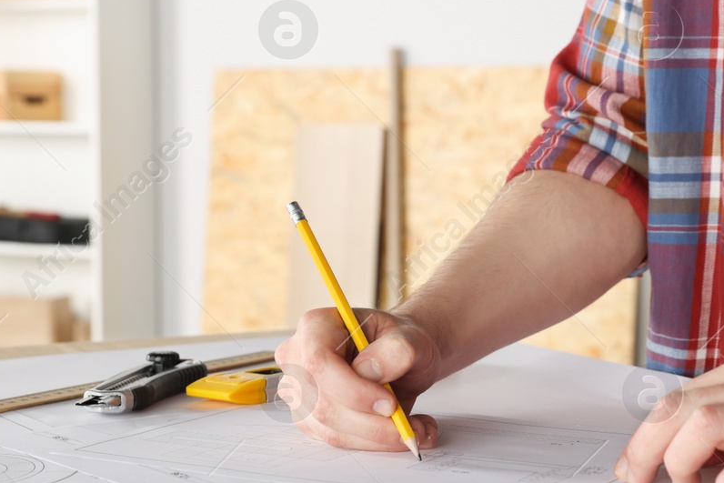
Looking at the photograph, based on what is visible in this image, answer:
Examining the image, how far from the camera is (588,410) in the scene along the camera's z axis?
1.03 metres

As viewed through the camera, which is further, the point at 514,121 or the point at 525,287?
the point at 514,121

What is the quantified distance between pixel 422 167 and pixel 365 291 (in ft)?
1.34

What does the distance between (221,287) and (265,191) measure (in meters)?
0.35

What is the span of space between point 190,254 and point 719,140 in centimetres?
296

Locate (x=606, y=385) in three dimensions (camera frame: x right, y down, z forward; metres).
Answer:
(0.25, 0.15, 1.13)

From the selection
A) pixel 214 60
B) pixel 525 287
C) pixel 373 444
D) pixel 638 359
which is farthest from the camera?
pixel 214 60

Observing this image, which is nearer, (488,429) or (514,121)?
(488,429)

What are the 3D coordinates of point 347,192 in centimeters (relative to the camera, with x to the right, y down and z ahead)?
(-4, -15, 338)

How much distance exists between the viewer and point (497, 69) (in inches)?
124

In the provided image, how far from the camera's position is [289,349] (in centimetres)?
99

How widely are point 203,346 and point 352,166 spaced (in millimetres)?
2069

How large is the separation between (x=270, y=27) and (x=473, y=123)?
900mm

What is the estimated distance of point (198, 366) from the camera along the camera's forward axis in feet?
3.76

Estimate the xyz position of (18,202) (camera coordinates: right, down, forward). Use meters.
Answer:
(-1.33, -0.16, 4.46)

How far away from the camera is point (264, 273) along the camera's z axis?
11.8 feet

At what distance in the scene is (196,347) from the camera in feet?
4.39

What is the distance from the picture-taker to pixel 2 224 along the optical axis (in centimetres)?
412

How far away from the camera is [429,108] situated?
3.27 meters

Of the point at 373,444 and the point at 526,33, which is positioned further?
the point at 526,33

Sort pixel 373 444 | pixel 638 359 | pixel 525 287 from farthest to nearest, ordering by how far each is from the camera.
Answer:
pixel 638 359
pixel 525 287
pixel 373 444

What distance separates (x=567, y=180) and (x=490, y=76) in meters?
1.93

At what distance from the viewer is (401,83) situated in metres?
3.35
